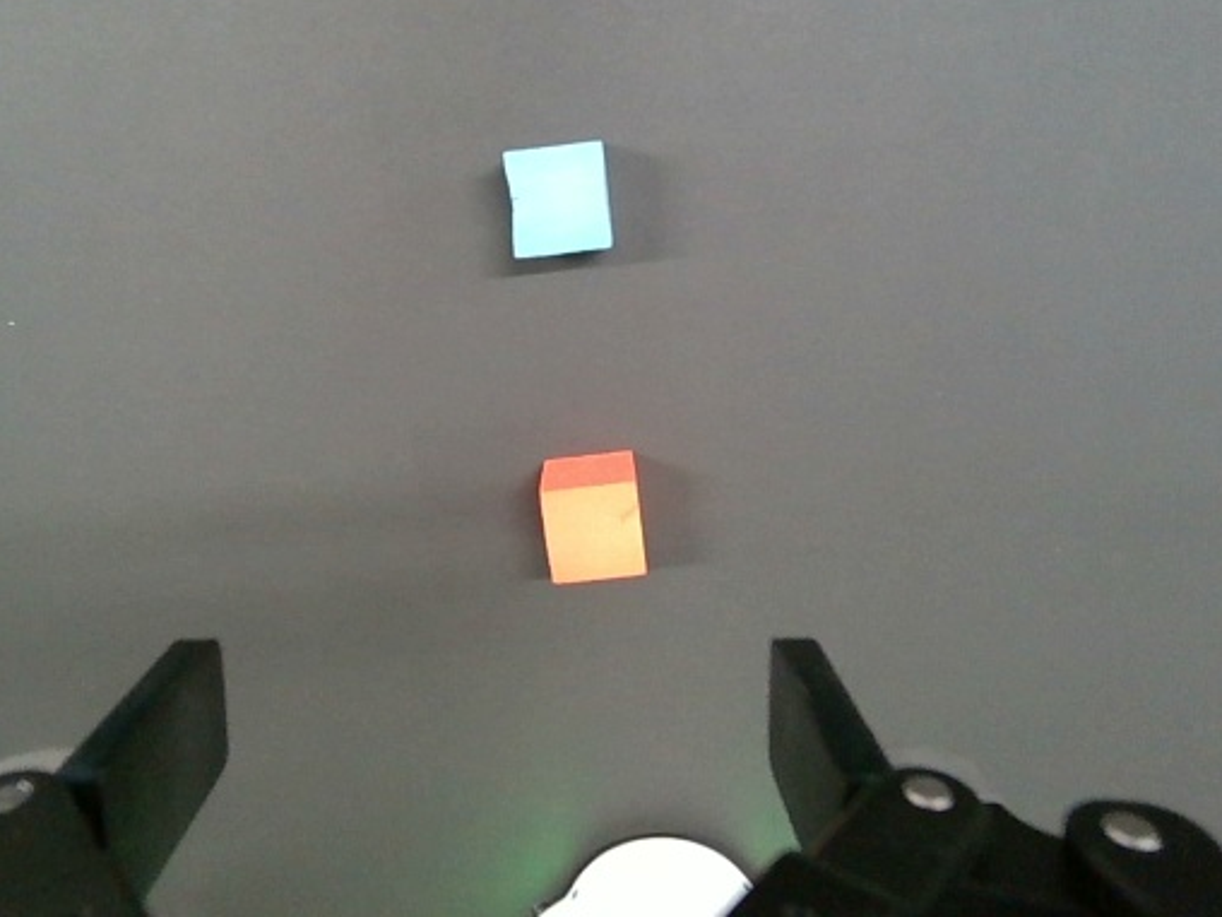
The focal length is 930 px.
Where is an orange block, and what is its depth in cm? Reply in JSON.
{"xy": [590, 497], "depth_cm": 58.4}
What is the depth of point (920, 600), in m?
0.65
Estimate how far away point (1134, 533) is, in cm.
63.0
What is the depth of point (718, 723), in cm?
67.4
